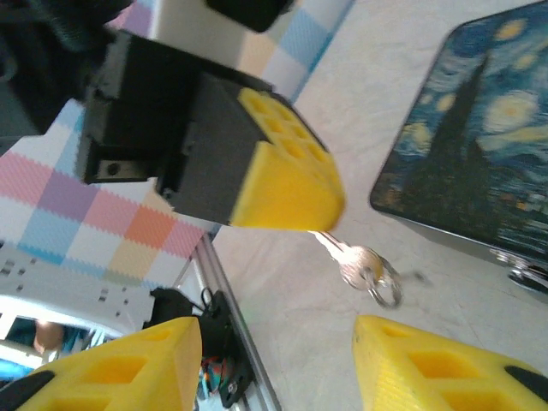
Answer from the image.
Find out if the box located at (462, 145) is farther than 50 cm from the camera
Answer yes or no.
no
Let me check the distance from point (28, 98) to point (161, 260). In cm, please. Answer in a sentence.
It's about 64.8 cm.
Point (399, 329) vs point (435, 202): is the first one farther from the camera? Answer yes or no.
no
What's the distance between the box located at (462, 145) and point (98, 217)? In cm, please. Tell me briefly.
About 68.7 cm apart.
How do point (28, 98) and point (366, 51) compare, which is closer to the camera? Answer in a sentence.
Point (28, 98) is nearer the lens.
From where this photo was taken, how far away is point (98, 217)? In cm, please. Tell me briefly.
Looks like 70.6 cm.
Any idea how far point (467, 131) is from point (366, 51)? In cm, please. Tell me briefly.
Just about 37.1 cm.
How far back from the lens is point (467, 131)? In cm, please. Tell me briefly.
About 24.0 cm.
